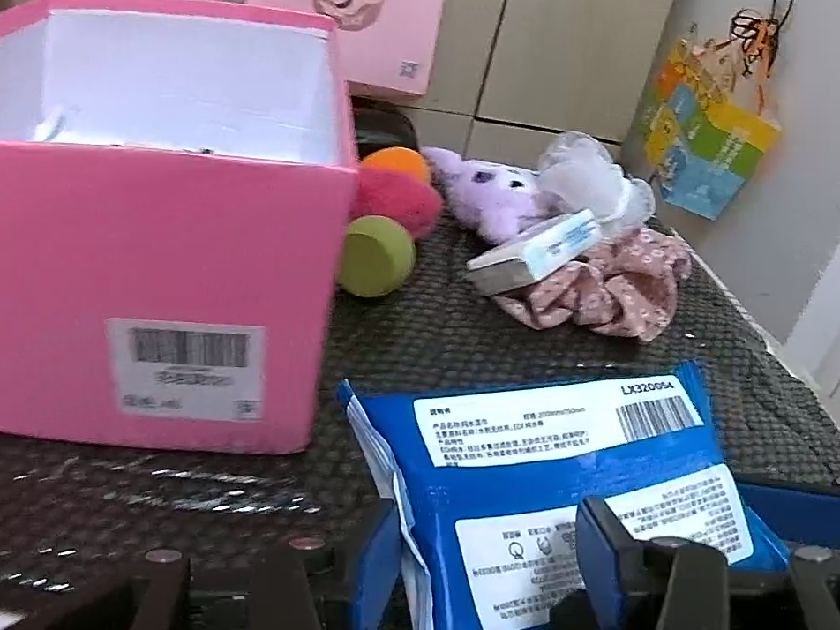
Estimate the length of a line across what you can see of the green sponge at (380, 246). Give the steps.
Physical span ≈ 4.1 cm
Edges: (370, 297), (386, 217)
Apparent span = √((386 − 370)² + (297 − 217)²) = 82 px
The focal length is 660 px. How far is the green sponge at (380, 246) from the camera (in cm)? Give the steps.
Distance from the camera = focal length × physical span / apparent span = 660 × 4.1 / 82 = 33.0 cm
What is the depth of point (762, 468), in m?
0.302
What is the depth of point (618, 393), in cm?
20.3
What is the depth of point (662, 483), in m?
0.183
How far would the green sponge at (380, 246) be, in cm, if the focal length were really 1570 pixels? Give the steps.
Distance from the camera = focal length × physical span / apparent span = 1570 × 4.1 / 82 = 78.5 cm
